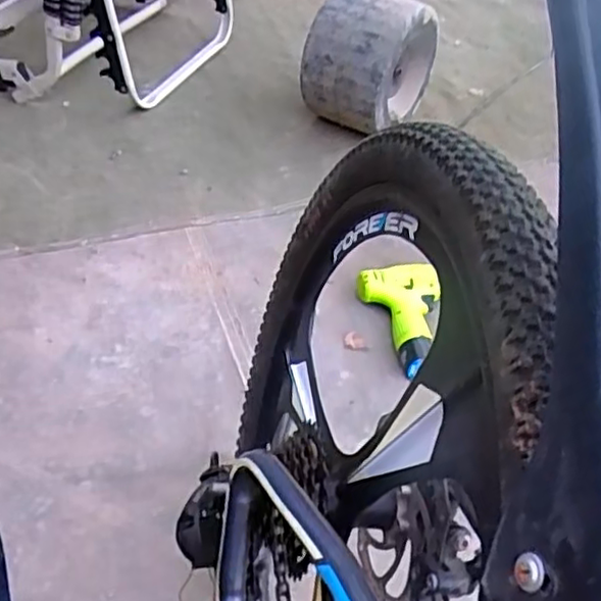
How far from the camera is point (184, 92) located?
4.145 feet

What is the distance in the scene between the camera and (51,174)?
115.4 centimetres

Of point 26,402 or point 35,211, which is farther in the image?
point 35,211

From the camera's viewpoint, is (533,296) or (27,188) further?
(27,188)

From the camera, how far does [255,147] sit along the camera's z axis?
3.866 feet

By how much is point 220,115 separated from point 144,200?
9.42 inches

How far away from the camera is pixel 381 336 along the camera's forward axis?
3.026 ft

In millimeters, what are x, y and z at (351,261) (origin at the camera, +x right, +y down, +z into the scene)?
(73, -56, 980)

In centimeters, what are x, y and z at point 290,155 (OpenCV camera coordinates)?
(-1.7, -24.0, 113.3)

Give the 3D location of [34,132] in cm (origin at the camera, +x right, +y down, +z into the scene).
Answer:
(-47.3, -29.9, 122.1)

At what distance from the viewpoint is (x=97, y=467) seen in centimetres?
78.9

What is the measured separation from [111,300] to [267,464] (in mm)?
607

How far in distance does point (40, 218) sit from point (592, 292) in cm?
99.8

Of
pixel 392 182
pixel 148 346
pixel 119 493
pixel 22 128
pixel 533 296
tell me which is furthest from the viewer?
pixel 22 128

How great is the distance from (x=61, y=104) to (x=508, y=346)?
116.2 cm

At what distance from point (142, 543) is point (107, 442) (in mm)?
130

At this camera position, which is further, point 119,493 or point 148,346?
point 148,346

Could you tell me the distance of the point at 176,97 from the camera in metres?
1.24

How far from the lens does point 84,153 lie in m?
1.18

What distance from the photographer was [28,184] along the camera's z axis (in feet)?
3.70

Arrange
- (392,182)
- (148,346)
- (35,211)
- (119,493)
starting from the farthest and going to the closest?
(35,211) → (148,346) → (119,493) → (392,182)

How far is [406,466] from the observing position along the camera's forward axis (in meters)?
0.40

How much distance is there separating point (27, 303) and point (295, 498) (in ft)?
2.29
